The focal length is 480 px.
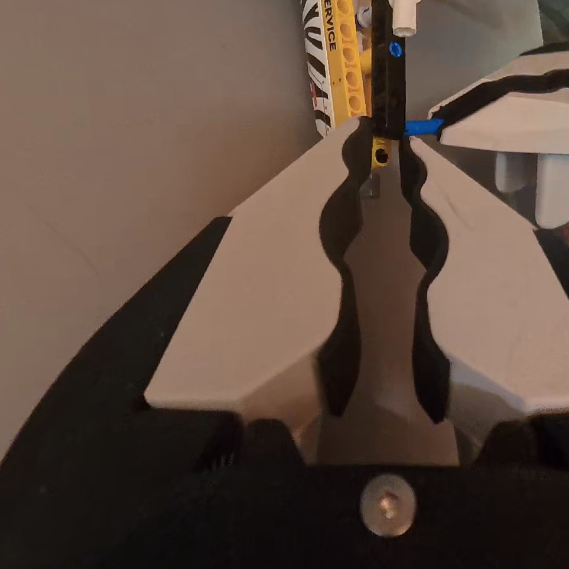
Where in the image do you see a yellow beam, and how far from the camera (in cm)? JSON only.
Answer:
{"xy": [338, 6], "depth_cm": 13.9}

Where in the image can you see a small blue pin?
(421, 124)

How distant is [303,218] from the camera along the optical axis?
9.8 centimetres

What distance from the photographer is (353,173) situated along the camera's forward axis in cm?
11.6

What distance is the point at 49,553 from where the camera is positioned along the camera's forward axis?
0.064 m

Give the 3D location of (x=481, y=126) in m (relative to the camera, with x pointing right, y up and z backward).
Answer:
(0.062, 0.050, -0.136)

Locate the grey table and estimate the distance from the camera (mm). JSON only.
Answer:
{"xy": [13, 43], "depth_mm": 143}

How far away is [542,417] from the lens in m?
0.062

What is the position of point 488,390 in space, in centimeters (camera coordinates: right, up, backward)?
(2.9, -1.4, -6.6)

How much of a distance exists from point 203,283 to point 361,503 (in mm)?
46

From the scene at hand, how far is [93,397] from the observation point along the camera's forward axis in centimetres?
7.7

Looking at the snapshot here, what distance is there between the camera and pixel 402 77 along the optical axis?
13.5 centimetres

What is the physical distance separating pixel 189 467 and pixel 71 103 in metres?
0.120

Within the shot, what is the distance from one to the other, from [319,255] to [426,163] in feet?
0.135

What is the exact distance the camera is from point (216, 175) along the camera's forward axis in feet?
0.530

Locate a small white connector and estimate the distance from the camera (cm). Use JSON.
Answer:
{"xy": [405, 6], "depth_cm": 12.4}

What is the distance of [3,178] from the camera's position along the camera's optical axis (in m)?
0.135

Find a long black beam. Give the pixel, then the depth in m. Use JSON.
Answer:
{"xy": [387, 43], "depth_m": 0.130}
